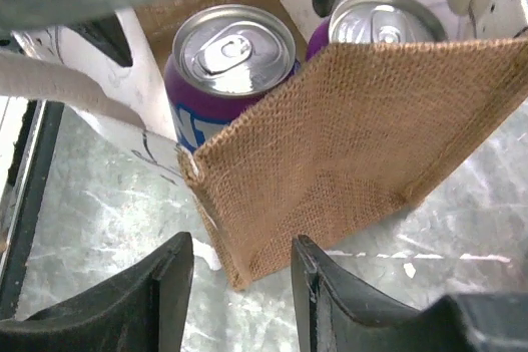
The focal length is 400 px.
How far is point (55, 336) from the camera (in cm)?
4.6
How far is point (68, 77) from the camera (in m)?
0.108
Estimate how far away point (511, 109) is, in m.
0.144
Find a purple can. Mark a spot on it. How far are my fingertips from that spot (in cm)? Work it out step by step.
Where the fingertips would meet: at (247, 232), depth ≈ 14.9 cm
Purple can: at (233, 50), depth ≈ 17.5 cm
Ahead = object depth - fingertip depth = 17.5 - 14.9 = 2.6 cm
Right of the fingertips ≈ -0.7 cm
Down from the fingertips ≈ -7.8 cm
Distance = sqrt(ahead^2 + right^2 + down^2) = sqrt(2.6^2 + (-0.7)^2 + (-7.8)^2) = 8.3 cm
